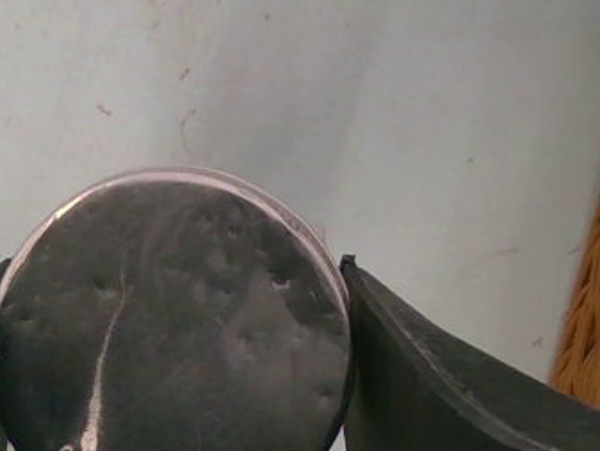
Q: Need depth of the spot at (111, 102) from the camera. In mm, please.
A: 315
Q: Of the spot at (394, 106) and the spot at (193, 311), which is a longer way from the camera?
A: spot at (394, 106)
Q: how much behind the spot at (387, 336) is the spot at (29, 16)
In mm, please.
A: 199
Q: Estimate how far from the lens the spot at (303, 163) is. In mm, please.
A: 321
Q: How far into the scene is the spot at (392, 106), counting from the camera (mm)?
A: 325
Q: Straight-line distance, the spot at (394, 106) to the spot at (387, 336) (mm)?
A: 222
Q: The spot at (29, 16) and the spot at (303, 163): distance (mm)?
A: 133
